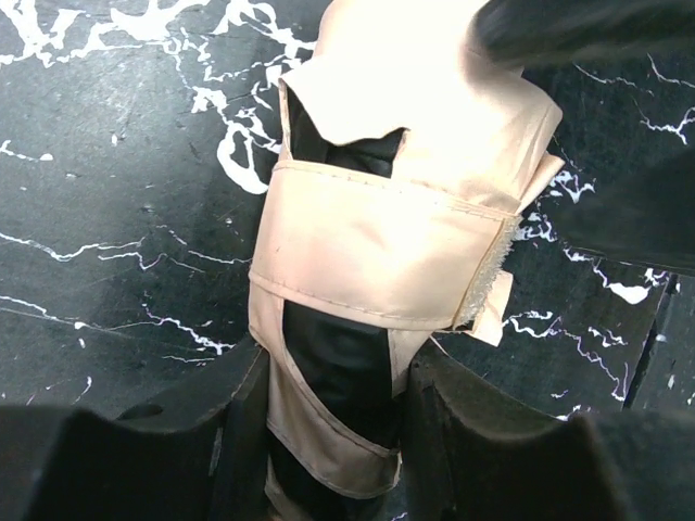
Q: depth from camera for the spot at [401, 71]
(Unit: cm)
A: 9.2
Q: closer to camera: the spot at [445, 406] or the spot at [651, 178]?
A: spot at [445, 406]
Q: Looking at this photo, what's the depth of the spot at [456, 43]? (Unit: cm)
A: 9.2
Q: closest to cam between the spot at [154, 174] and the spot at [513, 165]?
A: spot at [513, 165]
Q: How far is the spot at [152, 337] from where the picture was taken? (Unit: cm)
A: 14.3
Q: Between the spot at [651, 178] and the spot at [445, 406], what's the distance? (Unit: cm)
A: 9.1
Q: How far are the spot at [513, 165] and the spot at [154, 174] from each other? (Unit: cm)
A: 9.8
